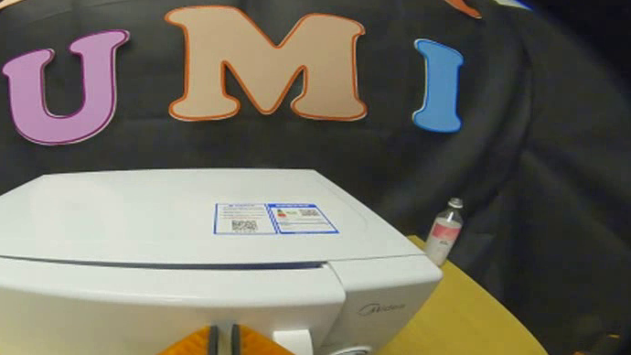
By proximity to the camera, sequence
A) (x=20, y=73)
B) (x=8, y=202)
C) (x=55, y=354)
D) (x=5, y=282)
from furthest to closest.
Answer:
(x=20, y=73), (x=8, y=202), (x=55, y=354), (x=5, y=282)

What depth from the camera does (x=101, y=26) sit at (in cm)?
36.6

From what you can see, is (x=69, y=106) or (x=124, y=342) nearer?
(x=124, y=342)

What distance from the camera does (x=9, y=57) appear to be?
0.993 ft

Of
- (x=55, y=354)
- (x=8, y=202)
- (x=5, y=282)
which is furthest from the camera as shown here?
(x=8, y=202)

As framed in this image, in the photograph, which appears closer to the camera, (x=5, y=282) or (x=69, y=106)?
(x=5, y=282)

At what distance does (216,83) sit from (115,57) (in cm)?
19.4

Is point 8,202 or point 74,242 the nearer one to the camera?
point 74,242

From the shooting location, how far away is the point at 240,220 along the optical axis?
0.20 meters

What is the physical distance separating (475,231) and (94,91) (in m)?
0.95

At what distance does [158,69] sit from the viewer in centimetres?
42.8

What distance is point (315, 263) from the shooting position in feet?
0.54

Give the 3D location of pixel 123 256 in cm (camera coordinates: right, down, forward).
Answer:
(-10.5, 4.9, 13.1)

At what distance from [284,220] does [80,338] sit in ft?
0.57

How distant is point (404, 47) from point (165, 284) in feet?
2.00

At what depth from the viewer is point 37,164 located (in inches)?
15.30

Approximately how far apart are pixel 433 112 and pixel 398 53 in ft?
0.50

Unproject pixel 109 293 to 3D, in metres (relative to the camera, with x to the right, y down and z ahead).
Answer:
(-0.095, 0.061, 0.102)

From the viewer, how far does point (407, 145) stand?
24.06 inches

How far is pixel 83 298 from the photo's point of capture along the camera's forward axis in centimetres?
9.6

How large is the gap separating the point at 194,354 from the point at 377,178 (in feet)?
1.88

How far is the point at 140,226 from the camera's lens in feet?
0.56

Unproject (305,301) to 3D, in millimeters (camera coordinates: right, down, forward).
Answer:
(-2, 68, 131)
